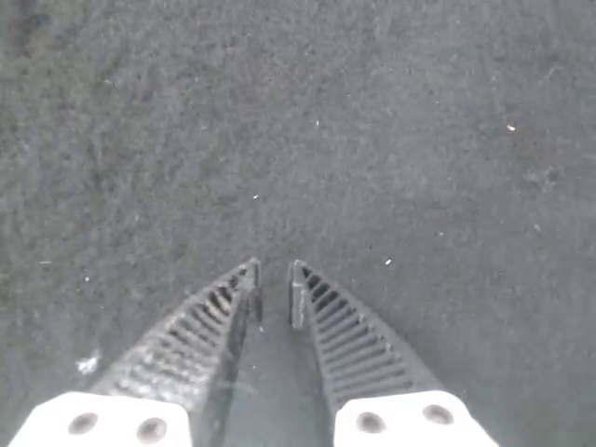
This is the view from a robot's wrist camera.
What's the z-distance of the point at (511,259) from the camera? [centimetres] approximately 14.6 cm
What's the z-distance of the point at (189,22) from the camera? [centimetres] approximately 15.7 cm
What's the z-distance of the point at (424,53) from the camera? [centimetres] approximately 15.0 cm
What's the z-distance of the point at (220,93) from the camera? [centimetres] approximately 15.5 cm
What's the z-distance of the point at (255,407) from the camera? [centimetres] approximately 14.3 cm
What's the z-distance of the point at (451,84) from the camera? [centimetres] approximately 14.9 cm
